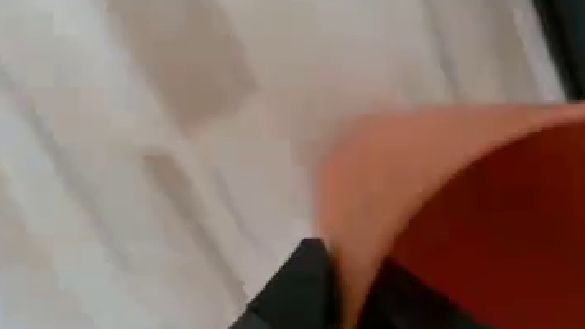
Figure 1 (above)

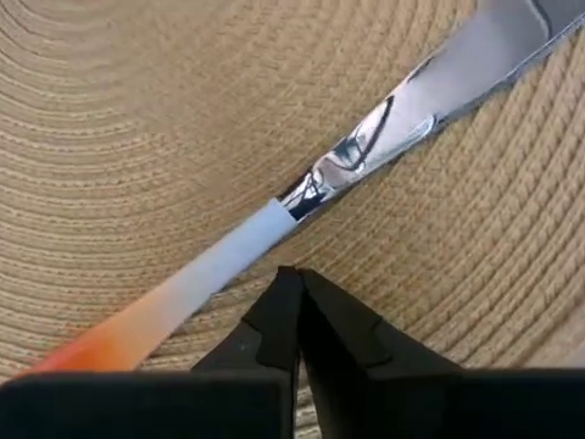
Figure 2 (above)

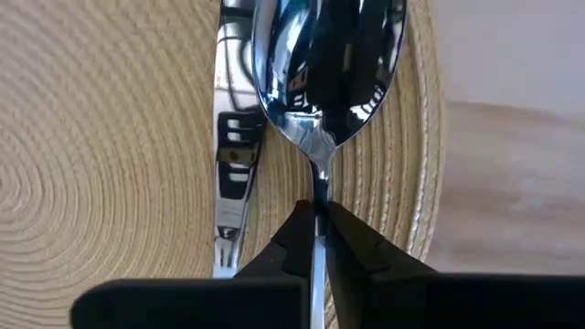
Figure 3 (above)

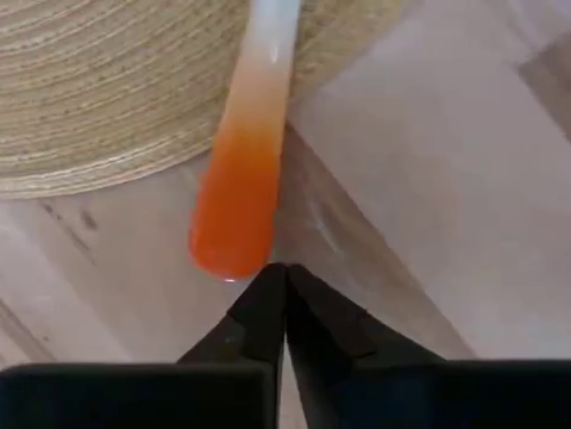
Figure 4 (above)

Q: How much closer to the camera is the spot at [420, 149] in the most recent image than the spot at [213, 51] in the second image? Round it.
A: 1 inch
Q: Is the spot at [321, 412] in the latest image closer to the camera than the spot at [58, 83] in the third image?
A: Yes
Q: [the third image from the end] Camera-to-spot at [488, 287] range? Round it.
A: Around 4 inches
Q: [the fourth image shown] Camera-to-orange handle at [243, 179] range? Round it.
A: Around 3 inches
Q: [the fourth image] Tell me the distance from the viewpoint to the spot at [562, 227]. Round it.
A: Around 3 inches
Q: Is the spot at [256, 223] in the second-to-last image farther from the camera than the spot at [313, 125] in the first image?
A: No
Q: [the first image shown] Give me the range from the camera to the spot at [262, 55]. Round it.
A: Around 7 inches
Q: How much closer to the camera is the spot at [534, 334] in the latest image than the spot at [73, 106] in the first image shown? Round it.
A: 3 inches
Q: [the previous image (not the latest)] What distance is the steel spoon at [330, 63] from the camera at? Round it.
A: Around 3 inches
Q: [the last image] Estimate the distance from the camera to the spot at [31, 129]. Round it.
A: Around 4 inches
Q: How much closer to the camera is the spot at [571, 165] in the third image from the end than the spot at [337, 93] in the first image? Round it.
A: 3 inches
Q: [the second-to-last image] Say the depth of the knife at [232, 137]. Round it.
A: Around 4 inches
